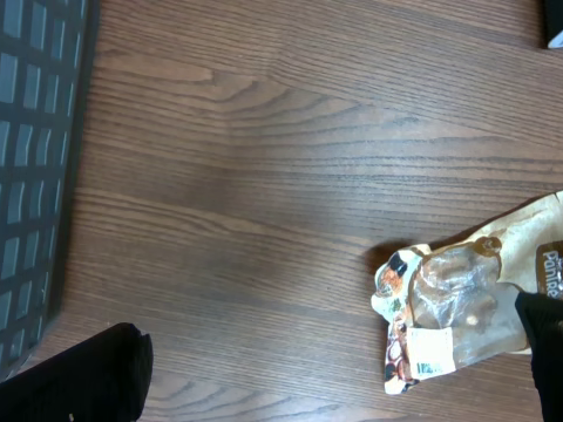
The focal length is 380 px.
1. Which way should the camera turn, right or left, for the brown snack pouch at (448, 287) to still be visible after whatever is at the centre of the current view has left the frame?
right
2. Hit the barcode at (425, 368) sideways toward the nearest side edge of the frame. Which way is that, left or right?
right
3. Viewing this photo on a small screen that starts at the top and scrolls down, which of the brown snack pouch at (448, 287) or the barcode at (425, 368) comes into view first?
the brown snack pouch
